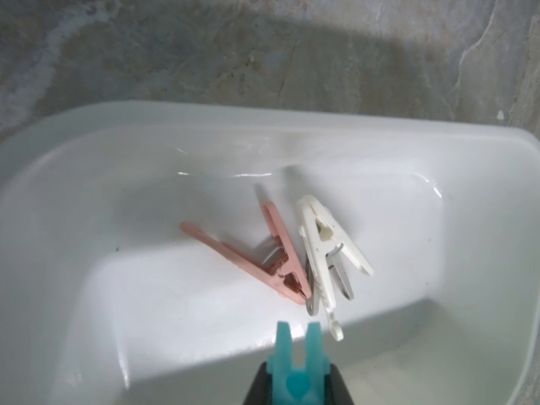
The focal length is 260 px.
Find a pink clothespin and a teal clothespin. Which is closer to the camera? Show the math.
Pink clothespin: at (282, 273), depth ≈ 14.6 cm
Teal clothespin: at (297, 385), depth ≈ 7.8 cm
Depths: 7.8 < 14.6
Closer: teal clothespin
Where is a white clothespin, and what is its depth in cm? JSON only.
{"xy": [325, 236], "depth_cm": 14.6}
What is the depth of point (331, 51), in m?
0.150
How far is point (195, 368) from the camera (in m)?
0.148
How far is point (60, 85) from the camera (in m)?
0.109
